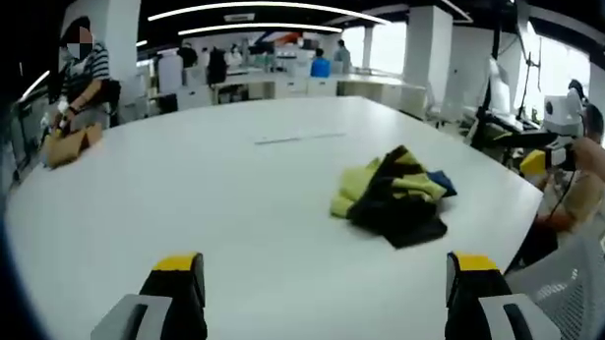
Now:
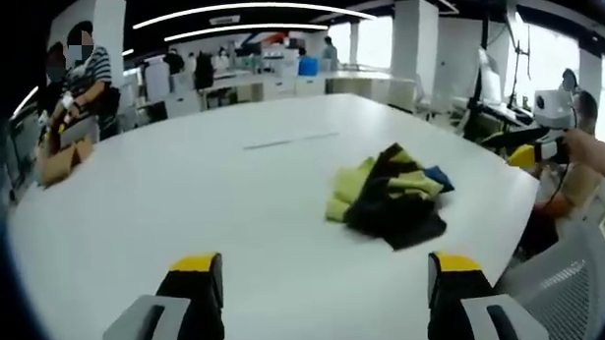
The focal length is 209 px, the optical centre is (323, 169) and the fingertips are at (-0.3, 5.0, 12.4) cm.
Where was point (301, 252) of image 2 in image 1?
[303, 245]
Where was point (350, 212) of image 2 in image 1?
[354, 209]
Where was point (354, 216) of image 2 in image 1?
[357, 213]
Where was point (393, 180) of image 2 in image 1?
[397, 180]
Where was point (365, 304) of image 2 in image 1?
[364, 299]
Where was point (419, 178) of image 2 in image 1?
[423, 180]
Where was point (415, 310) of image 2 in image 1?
[413, 308]
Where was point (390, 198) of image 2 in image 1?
[393, 197]
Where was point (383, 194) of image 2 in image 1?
[387, 193]
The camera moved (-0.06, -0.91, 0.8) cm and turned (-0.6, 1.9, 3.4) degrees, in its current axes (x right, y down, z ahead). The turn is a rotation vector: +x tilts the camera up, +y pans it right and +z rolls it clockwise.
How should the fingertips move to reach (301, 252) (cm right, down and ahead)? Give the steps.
Match in image 1: (303, 245)
Lens distortion: small
With the camera's turn undone = (303, 245) rotated by (0.6, -1.9, -3.4) degrees = (301, 244)
Disparity in y = 244 − 252 = -8 px, too small to triangulate
Estimated depth ≈ 26.8 cm
Right of the camera ≈ -3.0 cm
Down from the camera ≈ 11.3 cm
Offset = (right, down, depth) − fingertips = (-3.0, 11.3, 26.8) − (-0.3, 5.0, 12.4) = (-2.7, 6.3, 14.4) cm
Is that point where the fingertips would close? no
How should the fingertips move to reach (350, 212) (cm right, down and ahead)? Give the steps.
Match in image 1: (354, 209)
Lens distortion: small
With the camera's turn undone = (354, 209) rotated by (0.6, -1.9, -3.4) degrees = (349, 205)
Disparity in y = 205 − 212 = -7 px, too small to triangulate
Estimated depth ≈ 30.9 cm
Right of the camera ≈ 4.1 cm
Down from the camera ≈ 6.5 cm
Offset = (right, down, depth) − fingertips = (4.1, 6.5, 30.9) − (-0.3, 5.0, 12.4) = (4.4, 1.5, 18.5) cm
Is that point where the fingertips would close? no
